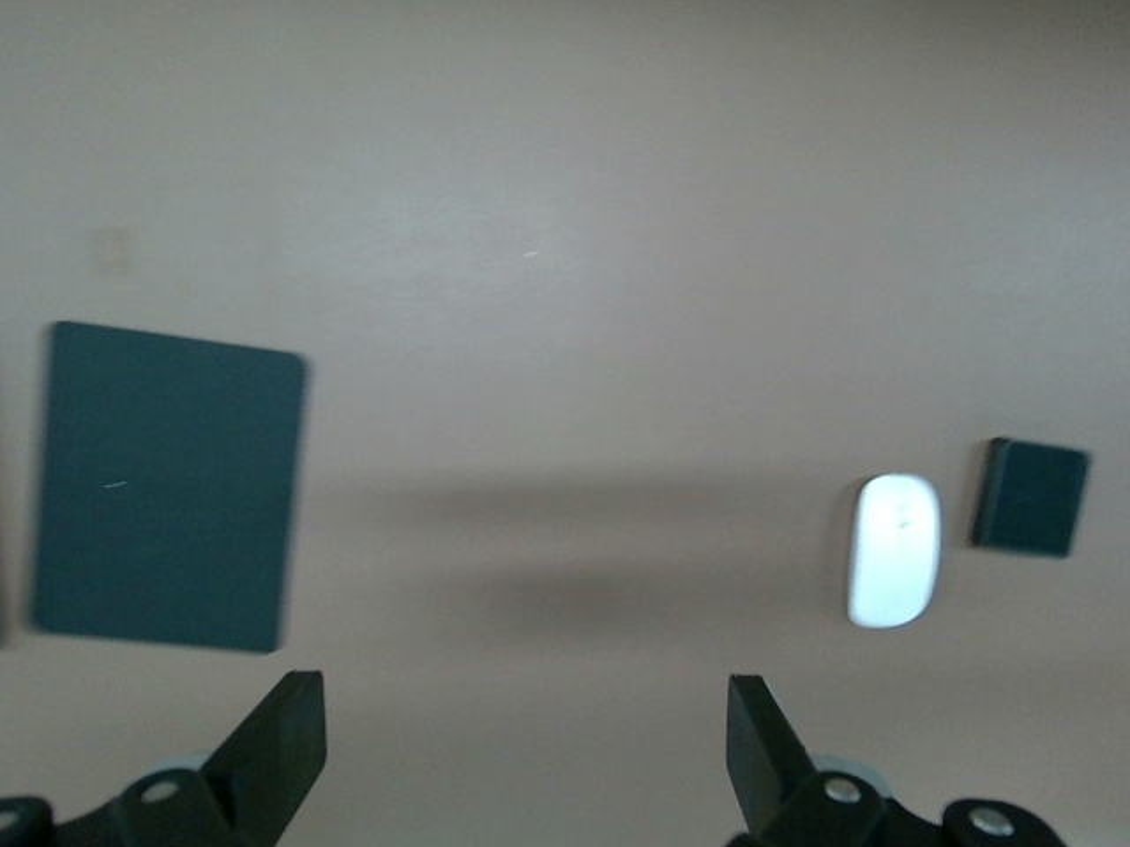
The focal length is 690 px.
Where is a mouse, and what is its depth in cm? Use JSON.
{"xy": [896, 549], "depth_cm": 48.7}
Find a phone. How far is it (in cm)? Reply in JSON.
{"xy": [1033, 500], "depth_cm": 50.5}
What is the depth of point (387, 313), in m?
0.450
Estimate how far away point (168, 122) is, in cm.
42.4
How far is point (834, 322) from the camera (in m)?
0.480
